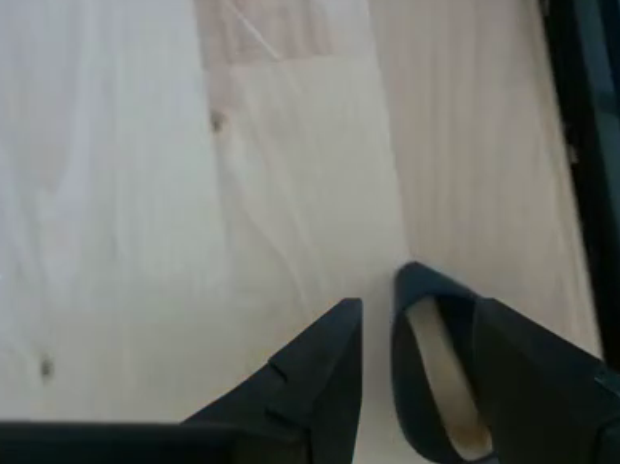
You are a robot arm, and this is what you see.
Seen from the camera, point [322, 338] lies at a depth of 8.4cm.
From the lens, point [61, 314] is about 13.8cm away.
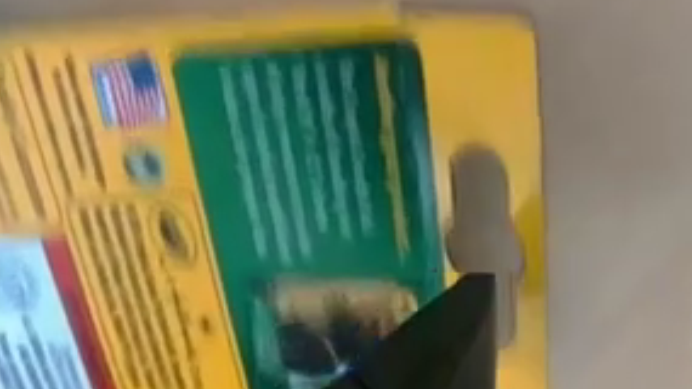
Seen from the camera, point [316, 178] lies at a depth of 11.5cm.
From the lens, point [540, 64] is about 11.4cm away.
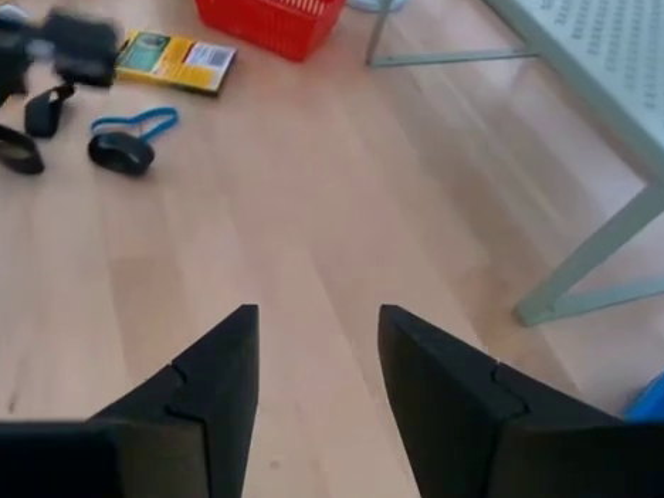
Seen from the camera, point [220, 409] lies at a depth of 6.3cm.
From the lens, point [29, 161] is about 32.0cm away.
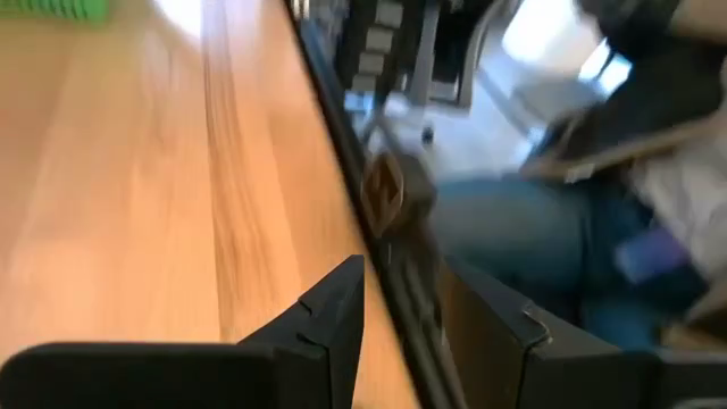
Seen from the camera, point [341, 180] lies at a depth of 28.9cm.
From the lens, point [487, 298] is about 7.7cm away.
